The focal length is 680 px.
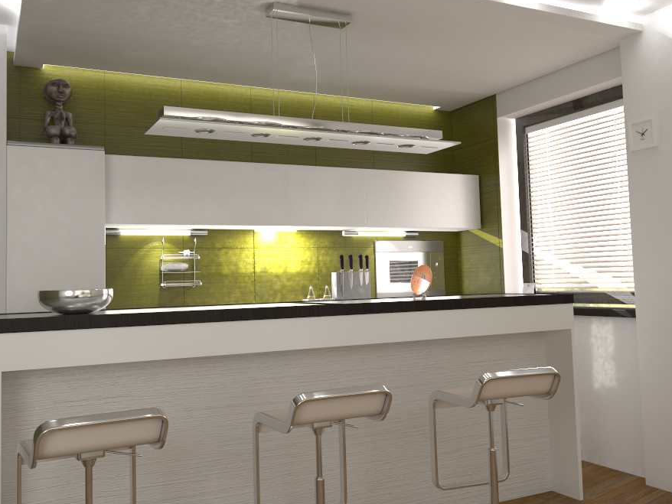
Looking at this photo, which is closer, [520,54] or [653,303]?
[653,303]

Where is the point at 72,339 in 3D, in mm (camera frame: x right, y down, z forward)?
(-1027, 343, 2621)

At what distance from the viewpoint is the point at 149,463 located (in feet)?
9.63

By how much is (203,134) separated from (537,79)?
2746mm

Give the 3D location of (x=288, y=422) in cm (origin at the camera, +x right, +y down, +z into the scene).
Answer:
(-17, 60, 240)

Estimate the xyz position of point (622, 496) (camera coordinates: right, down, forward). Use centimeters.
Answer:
(159, 136, 386)

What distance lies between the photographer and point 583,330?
4.60 metres

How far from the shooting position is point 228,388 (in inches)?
123

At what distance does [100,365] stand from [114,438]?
2.66ft

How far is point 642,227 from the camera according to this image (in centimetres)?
406

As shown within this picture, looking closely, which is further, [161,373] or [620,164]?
[620,164]

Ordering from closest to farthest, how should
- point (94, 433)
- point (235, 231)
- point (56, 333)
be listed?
1. point (94, 433)
2. point (56, 333)
3. point (235, 231)

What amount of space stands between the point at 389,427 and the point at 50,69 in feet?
10.1

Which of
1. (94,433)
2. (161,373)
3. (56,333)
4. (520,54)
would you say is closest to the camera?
(94,433)

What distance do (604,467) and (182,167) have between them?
333cm

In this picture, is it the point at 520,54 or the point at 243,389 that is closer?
the point at 243,389

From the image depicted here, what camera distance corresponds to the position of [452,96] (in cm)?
535

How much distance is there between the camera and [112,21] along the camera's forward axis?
3.58 meters

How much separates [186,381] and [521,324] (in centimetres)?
180

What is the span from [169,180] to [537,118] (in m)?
2.78

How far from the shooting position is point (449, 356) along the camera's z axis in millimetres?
3704

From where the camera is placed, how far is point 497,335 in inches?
152

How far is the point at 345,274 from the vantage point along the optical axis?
5.09 metres
